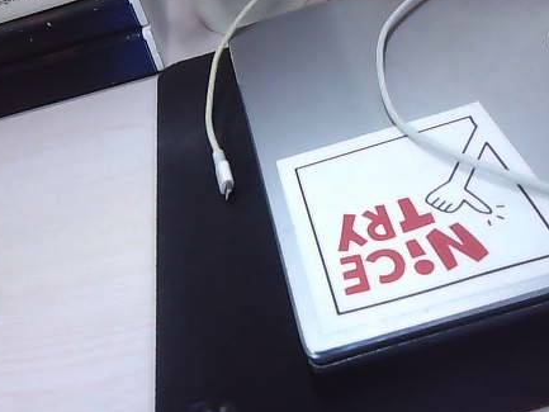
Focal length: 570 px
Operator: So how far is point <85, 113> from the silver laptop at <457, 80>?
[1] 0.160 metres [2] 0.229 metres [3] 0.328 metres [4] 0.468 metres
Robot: 2
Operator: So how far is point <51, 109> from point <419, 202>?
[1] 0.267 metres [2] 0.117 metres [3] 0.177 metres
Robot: 1
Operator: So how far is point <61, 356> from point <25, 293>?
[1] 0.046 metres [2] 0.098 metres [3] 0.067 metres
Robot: 1
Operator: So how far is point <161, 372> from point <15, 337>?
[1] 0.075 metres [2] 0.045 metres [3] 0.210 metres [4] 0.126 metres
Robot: 1
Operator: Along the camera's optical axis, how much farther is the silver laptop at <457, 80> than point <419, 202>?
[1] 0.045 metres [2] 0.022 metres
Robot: 1
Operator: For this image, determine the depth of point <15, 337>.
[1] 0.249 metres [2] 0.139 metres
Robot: 1
